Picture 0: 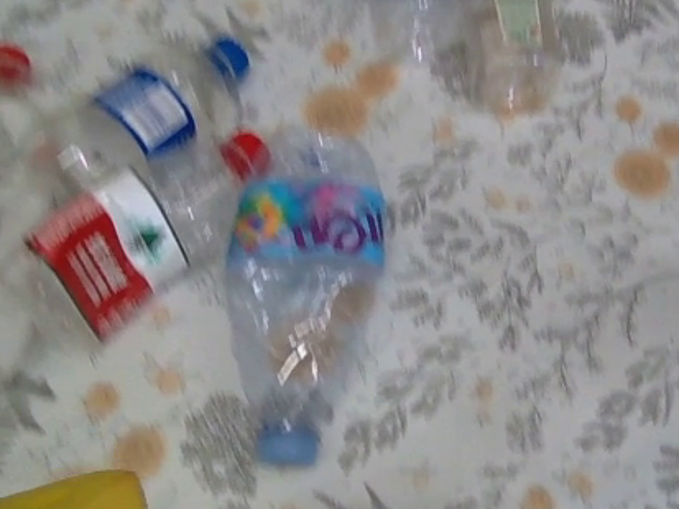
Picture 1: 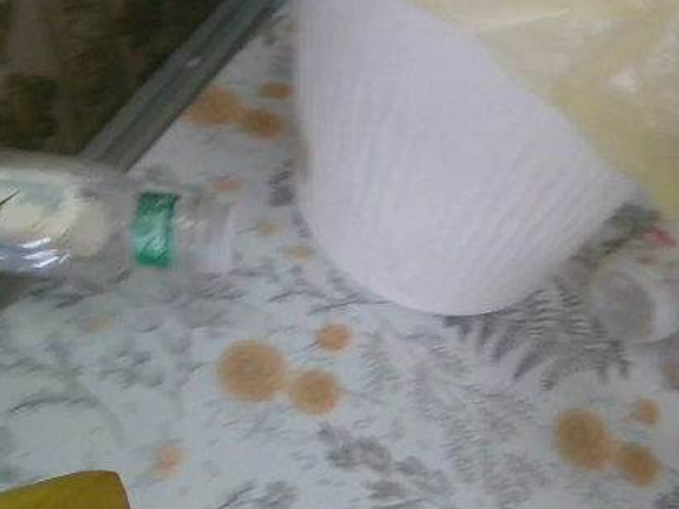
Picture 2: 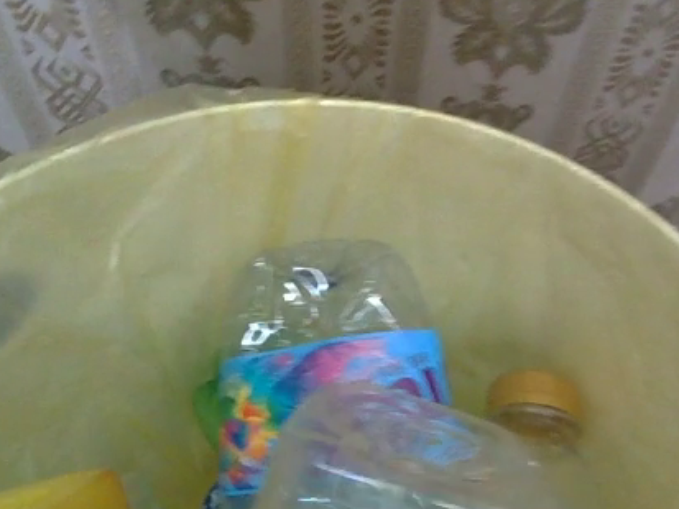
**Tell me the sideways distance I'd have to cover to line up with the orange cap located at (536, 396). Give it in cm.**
3.9 cm right

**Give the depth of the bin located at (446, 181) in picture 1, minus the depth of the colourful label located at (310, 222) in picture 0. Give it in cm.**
-4.9 cm

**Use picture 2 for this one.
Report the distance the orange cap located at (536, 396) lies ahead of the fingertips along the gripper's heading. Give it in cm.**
13.9 cm

